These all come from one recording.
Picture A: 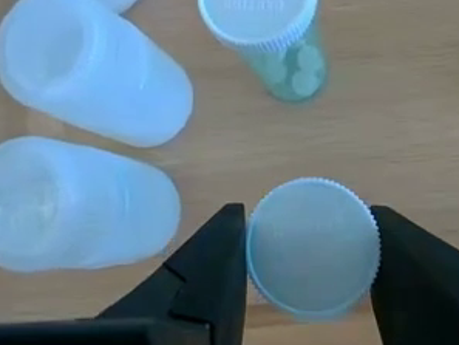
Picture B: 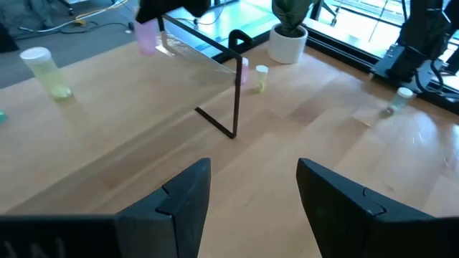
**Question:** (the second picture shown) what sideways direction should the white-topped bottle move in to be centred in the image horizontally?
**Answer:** right

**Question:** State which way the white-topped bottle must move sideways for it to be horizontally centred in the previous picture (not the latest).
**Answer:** right

